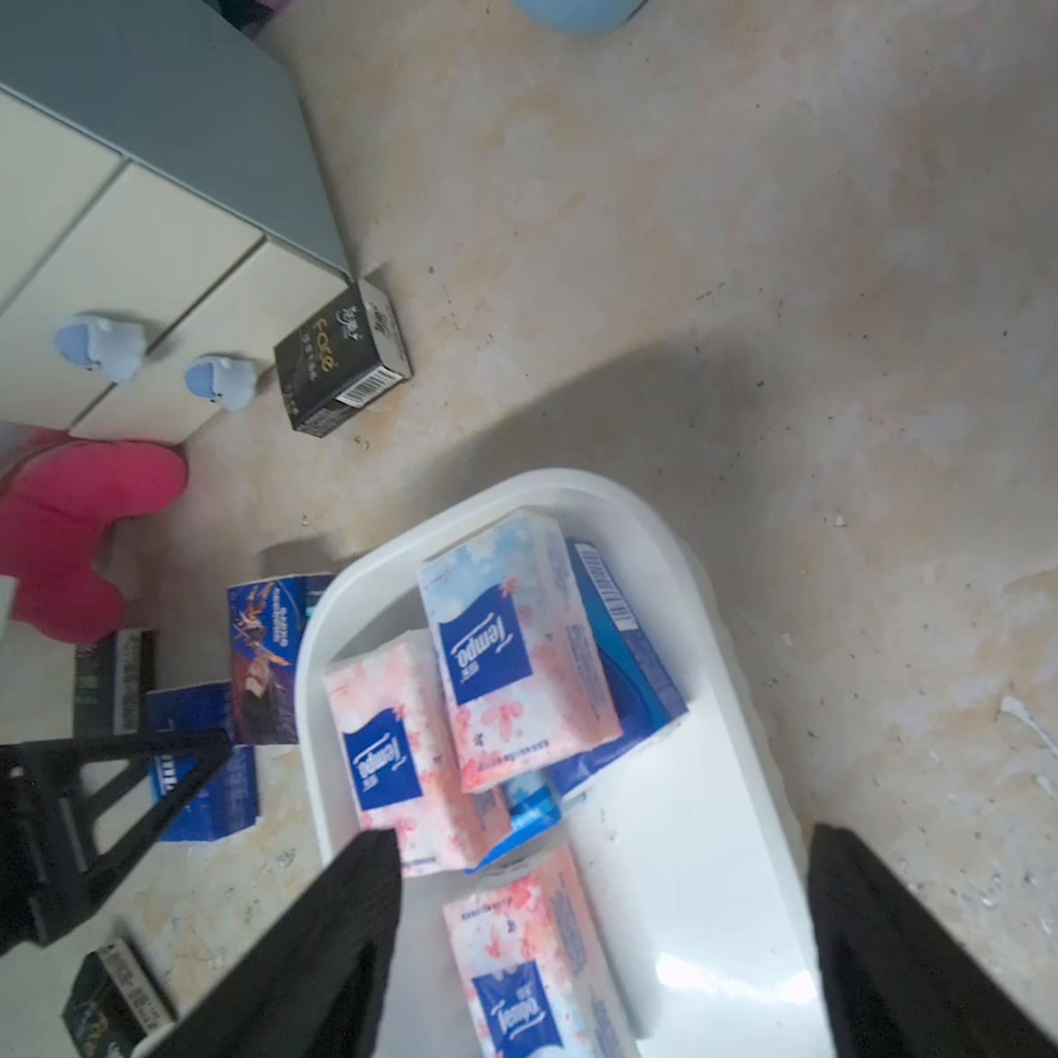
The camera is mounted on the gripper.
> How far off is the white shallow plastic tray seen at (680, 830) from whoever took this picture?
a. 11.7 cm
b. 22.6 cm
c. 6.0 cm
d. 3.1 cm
b.
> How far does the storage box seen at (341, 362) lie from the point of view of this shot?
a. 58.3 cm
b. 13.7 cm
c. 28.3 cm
c.
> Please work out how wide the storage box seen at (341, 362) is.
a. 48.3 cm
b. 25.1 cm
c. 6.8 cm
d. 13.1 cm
c.
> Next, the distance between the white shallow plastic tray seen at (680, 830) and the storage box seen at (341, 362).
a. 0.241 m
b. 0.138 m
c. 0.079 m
a.
